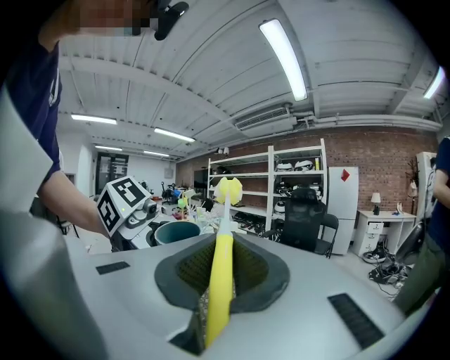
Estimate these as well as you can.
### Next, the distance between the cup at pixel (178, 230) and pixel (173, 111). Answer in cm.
~277.6cm

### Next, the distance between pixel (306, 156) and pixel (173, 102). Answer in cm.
~302.3cm

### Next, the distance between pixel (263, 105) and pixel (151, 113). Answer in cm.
~252.9cm

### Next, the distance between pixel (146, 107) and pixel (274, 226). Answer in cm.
~377.5cm

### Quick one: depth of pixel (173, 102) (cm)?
~178.3cm

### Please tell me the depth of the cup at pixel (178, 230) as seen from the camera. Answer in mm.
~195mm

